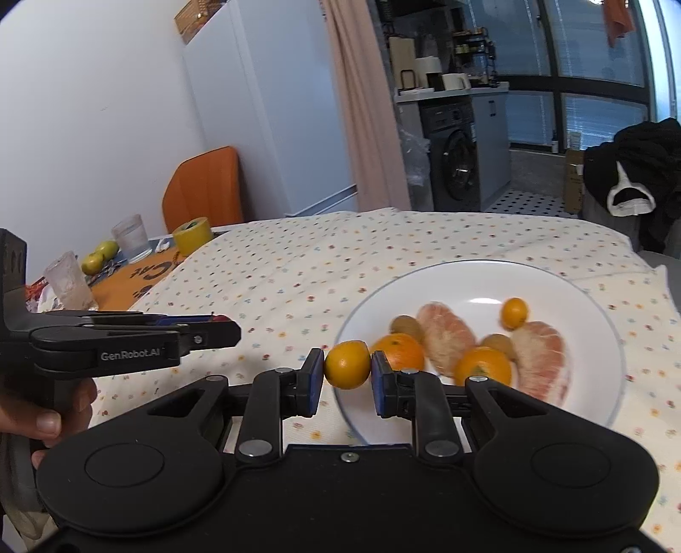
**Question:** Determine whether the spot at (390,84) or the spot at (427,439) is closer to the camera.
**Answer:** The spot at (427,439)

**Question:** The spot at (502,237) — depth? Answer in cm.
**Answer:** About 38.1 centimeters

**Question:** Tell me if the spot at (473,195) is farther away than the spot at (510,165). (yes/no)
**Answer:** No

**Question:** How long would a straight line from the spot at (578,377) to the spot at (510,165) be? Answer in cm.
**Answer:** About 268.1 centimeters

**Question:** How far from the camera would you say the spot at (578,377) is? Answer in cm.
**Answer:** About 17.0 centimeters

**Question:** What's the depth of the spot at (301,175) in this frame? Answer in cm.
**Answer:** About 106.5 centimeters

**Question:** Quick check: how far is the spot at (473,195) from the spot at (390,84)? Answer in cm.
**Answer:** About 101.3 centimeters

